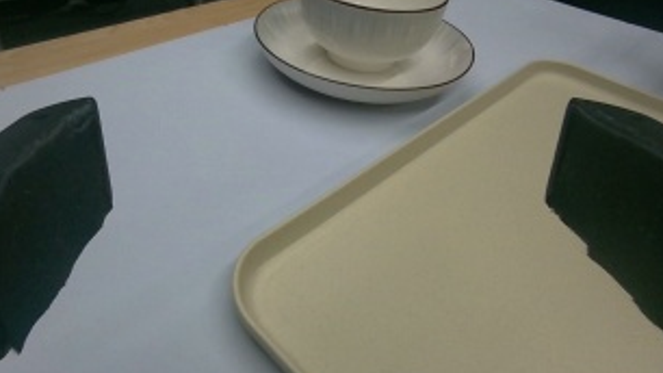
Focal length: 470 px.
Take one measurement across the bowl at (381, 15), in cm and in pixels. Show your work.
True size: about 10.0 cm
Endpoints: (304, 15), (440, 15)
Size in pixels = 440 - 304 = 136 px
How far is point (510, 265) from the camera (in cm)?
24.2
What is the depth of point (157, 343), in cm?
19.3
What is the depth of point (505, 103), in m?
0.377
